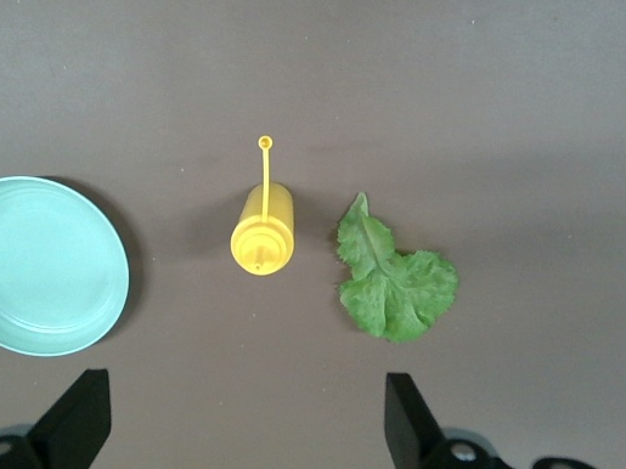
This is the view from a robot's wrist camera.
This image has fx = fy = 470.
**Relative to my fingertips, how far to the side is the mint-green plate at (34,264), in cm?**
For the mint-green plate at (34,264): 25.2cm left.

**Relative to my fingertips, how far to the side is the green lettuce leaf at (396,294), in cm?**
For the green lettuce leaf at (396,294): 13.5cm right.

**does the gripper's pointing line pass within 0.9cm of the yellow squeeze bottle at (261,239)
Write 1 for yes and 0 for no.**
0

